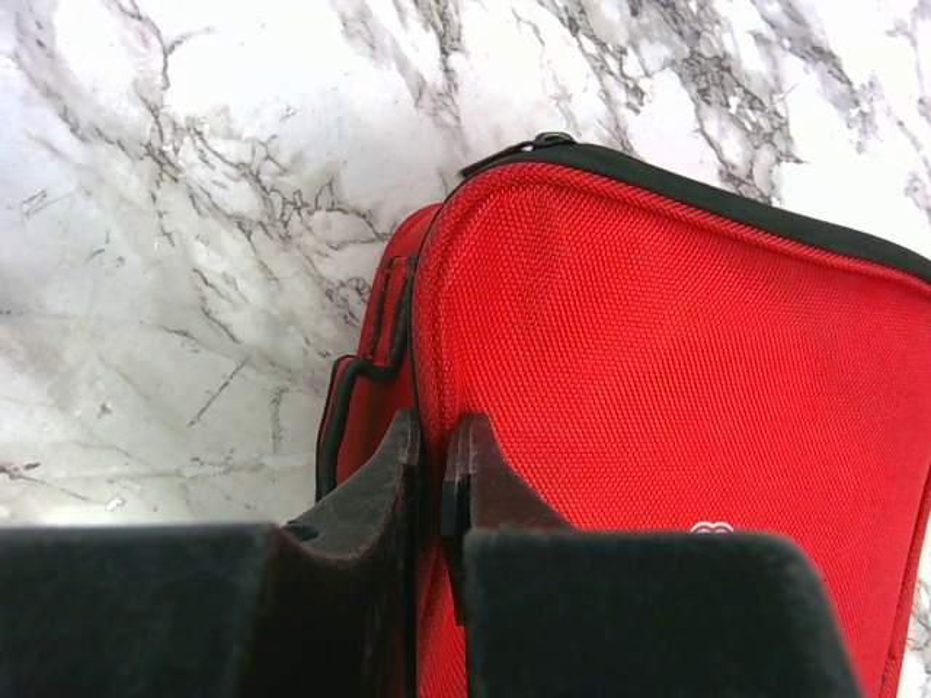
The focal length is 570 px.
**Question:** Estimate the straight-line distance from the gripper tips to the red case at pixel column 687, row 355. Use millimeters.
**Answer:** 74

